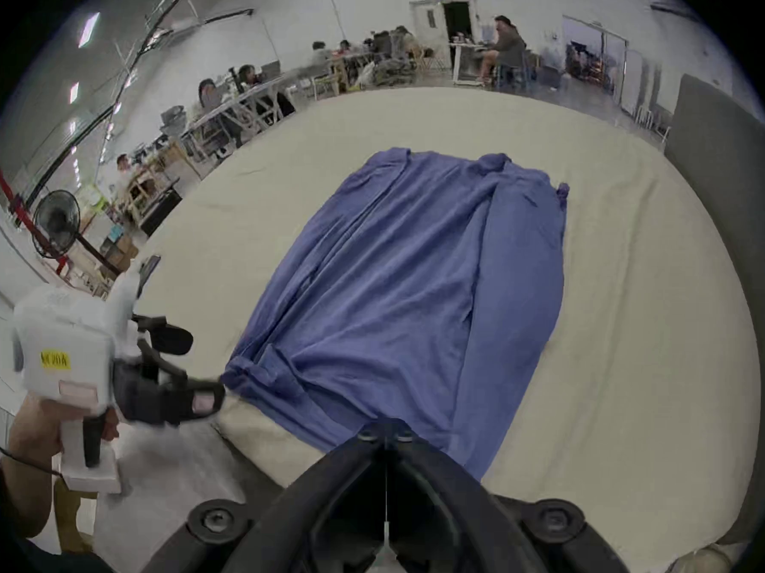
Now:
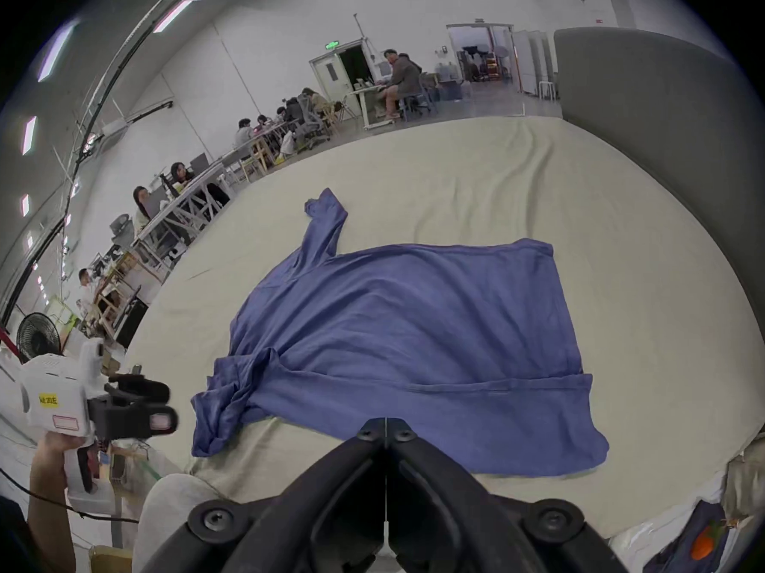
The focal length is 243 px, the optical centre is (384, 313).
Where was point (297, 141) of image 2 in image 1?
[378, 74]
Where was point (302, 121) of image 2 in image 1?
[388, 56]
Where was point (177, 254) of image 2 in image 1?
[225, 153]
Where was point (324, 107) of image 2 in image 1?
[414, 49]
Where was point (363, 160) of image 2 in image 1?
[461, 109]
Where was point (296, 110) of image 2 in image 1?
[385, 43]
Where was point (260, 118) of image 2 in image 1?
[343, 42]
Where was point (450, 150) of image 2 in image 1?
[558, 135]
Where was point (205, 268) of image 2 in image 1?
[257, 168]
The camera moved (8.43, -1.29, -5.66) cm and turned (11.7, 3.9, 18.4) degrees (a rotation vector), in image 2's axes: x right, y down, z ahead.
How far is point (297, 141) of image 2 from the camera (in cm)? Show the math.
In image 1: (378, 74)
Lens distortion: too large to triangulate
Estimated depth ≈ 366.6 cm
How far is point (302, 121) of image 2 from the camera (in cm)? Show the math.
In image 1: (388, 56)
Lens distortion: too large to triangulate
Estimated depth ≈ 330.6 cm
